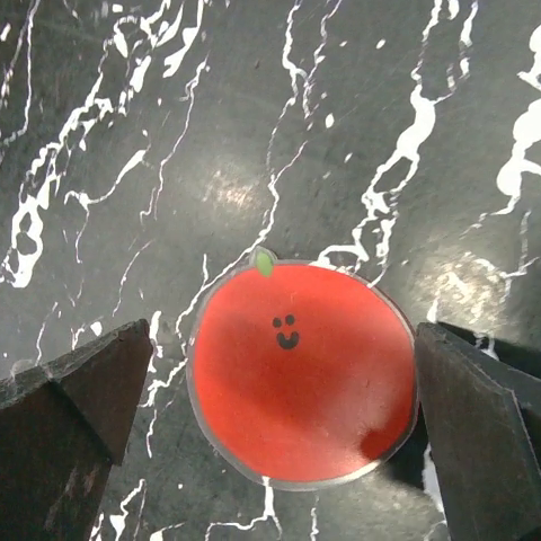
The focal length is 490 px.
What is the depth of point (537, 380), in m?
0.097
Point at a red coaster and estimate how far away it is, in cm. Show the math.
Position in the image: (301, 371)
Opposite edges: (273, 486), (334, 270)
Size in pixels = sqrt((334 - 273)^2 + (486 - 270)^2) = 224 px
Physical size: about 7.7 cm
Depth = focal length * physical size / size in pixels = 490 * 7.7 / 224 = 16.8 cm
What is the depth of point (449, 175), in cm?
15.2
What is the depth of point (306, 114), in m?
0.173
